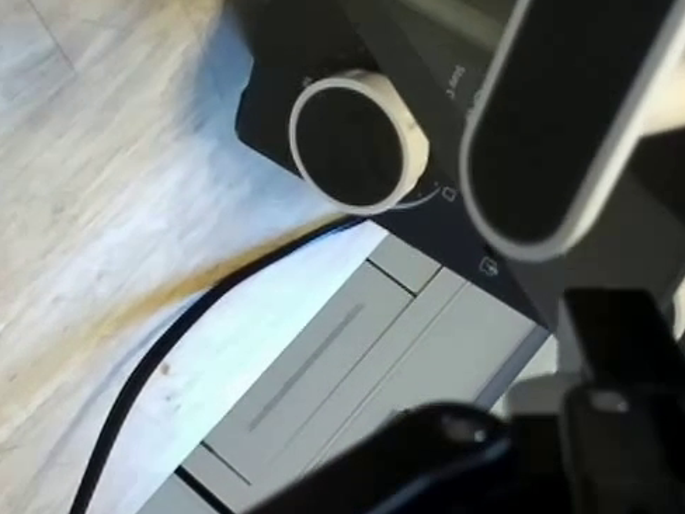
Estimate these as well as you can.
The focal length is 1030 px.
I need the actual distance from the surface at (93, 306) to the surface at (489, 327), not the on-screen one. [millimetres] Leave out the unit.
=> 1155
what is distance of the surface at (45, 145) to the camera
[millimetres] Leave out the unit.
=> 308
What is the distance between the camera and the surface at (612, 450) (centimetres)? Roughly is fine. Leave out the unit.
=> 11
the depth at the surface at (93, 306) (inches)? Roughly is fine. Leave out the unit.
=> 15
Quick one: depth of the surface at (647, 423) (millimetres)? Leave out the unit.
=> 120
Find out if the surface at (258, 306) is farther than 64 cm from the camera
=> no
